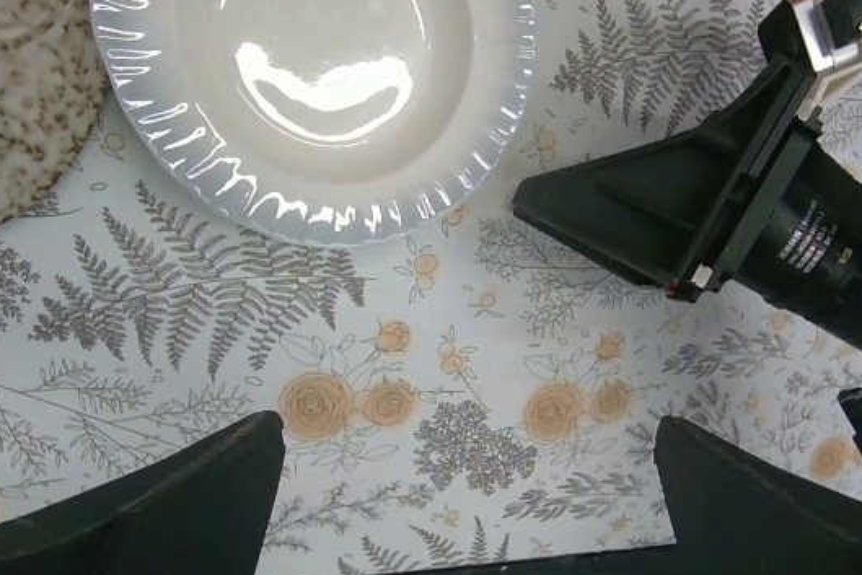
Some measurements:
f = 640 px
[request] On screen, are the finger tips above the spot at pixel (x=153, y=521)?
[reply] Yes.
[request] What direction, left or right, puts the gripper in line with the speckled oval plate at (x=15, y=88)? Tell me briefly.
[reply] My answer: left.
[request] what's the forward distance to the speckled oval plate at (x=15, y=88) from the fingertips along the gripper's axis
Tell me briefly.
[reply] Something like 17 centimeters.
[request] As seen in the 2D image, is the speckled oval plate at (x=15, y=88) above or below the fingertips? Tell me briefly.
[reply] In the 2D image, the speckled oval plate at (x=15, y=88) is above the fingertips.
